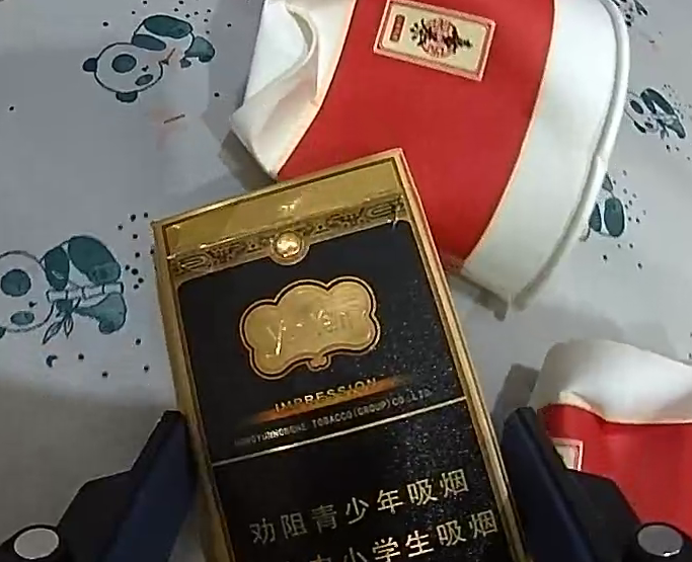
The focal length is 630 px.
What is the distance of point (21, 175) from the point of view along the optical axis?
0.134 meters

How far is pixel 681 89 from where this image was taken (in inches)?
9.34

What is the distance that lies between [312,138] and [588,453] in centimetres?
8.9

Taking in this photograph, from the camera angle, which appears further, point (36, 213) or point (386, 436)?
point (36, 213)

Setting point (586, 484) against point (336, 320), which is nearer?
point (586, 484)

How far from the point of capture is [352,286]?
0.116 meters

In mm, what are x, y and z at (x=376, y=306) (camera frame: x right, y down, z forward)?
(6, 5, 114)

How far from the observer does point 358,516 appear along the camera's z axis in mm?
104

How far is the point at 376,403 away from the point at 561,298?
8.2cm

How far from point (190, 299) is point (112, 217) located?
0.036 meters

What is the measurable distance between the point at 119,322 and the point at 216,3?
105mm

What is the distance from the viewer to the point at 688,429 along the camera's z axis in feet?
0.392

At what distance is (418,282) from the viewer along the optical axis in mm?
115

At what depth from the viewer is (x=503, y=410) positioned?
0.148 meters

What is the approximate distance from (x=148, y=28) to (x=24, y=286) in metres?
0.085

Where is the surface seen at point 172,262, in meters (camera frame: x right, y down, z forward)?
(-0.035, -0.004, 0.122)

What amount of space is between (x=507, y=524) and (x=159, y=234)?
8.7 centimetres

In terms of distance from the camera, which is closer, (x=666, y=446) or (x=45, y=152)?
(x=666, y=446)

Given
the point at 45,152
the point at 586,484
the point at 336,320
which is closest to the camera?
the point at 586,484

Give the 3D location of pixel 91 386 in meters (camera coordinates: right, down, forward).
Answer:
(-0.053, 0.022, 0.122)

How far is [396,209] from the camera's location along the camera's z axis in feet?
0.391

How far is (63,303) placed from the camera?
126 mm

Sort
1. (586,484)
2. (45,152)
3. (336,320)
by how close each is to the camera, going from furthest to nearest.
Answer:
(45,152), (336,320), (586,484)
